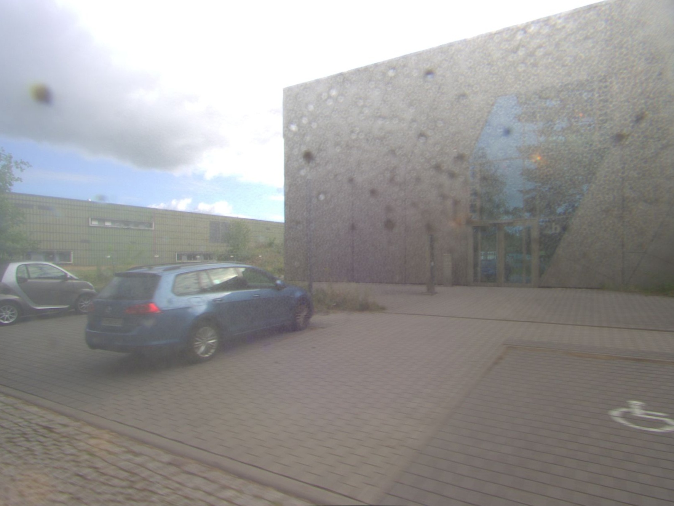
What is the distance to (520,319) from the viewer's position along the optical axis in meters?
9.22

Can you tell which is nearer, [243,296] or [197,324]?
[197,324]

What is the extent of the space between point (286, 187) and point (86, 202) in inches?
2233

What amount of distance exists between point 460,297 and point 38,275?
40.2ft

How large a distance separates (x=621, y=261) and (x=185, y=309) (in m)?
14.5

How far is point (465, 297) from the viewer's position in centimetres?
1326

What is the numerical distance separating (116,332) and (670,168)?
1651 centimetres

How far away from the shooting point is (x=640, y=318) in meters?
8.83

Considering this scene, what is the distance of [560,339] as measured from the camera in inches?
279

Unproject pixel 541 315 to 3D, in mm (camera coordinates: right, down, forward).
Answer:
(4878, 1423, 9604)

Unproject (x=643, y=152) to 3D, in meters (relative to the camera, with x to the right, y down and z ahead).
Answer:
(10.51, -3.30, 13.78)

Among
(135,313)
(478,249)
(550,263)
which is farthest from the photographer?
(478,249)

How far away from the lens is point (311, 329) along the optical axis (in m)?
8.81

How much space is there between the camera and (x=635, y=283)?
13.8m

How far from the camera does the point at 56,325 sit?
10229 mm

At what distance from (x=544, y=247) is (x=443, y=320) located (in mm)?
8552

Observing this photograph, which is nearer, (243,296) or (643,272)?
(243,296)

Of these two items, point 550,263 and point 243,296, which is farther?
point 550,263

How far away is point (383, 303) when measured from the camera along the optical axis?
1254cm

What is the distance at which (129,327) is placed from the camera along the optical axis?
587 cm

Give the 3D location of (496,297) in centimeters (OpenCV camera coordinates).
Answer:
(517, 137, 1314)

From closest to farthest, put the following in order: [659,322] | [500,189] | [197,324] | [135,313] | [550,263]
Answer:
[135,313] → [197,324] → [659,322] → [550,263] → [500,189]

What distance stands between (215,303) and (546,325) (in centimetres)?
653
